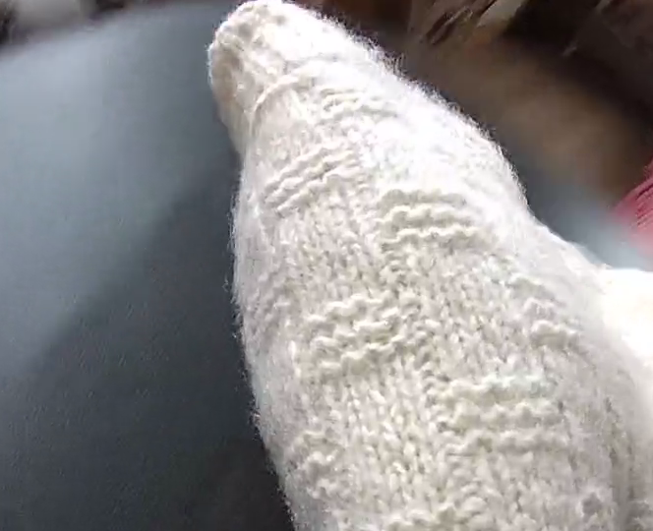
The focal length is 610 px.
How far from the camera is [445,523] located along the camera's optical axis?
0.260 feet

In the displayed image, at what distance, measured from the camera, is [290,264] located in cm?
10.9

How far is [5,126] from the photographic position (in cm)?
33.5

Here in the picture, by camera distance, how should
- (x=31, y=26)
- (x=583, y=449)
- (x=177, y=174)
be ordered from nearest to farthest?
(x=583, y=449), (x=177, y=174), (x=31, y=26)

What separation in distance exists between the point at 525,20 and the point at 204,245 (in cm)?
240.4

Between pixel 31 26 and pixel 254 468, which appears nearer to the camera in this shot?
pixel 254 468

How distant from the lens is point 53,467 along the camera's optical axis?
0.218m

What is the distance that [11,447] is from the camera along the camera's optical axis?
217 mm

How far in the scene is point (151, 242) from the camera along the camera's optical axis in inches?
12.10

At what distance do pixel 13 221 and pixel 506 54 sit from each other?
6.578ft

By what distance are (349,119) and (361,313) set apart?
0.043 m

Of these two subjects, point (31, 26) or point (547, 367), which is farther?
point (31, 26)

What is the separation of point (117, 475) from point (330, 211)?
168 millimetres

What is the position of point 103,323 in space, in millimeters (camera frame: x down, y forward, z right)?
(21, 269, -103)

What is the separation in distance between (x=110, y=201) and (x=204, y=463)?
0.156 m

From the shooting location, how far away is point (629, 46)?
212.3 centimetres

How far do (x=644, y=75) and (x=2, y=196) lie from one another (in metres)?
2.412

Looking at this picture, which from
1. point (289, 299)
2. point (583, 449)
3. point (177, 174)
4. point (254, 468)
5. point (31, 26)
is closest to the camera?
point (583, 449)

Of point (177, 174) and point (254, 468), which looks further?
point (177, 174)

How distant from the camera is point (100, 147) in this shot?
0.343m

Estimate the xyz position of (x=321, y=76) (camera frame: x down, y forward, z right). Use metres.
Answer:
(-0.041, 0.129, -0.003)

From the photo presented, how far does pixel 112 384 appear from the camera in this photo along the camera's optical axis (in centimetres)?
24.9

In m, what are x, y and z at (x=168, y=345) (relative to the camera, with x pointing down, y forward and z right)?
(0.033, 0.270, -0.072)
